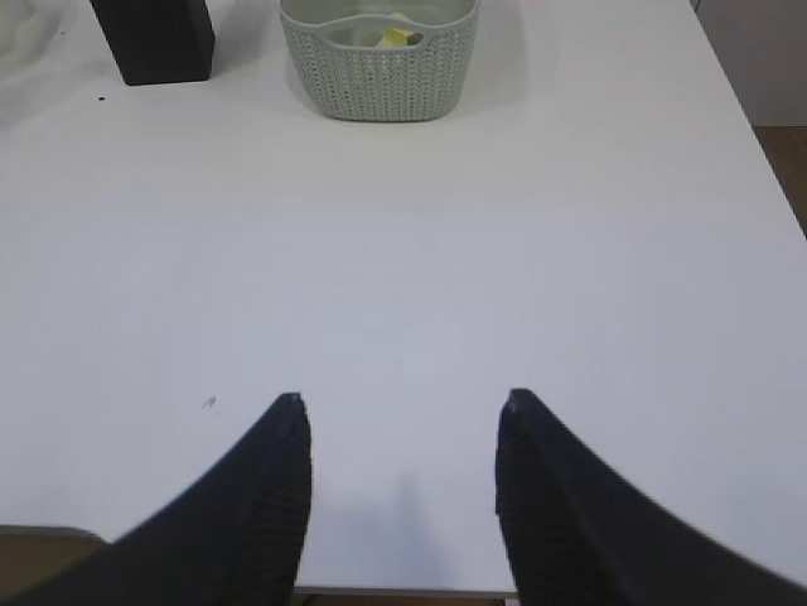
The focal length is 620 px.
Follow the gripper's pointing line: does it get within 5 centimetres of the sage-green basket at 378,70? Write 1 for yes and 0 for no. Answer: 1
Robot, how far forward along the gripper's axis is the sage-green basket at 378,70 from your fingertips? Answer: Around 39.0 centimetres
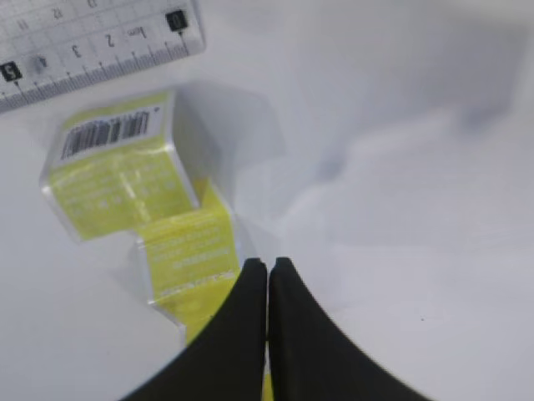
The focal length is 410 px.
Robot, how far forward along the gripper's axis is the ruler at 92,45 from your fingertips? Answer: Around 2.7 centimetres
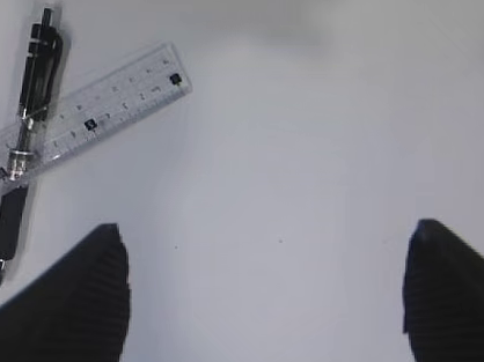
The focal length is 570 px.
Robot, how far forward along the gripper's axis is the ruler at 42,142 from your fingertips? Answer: Around 16.9 centimetres
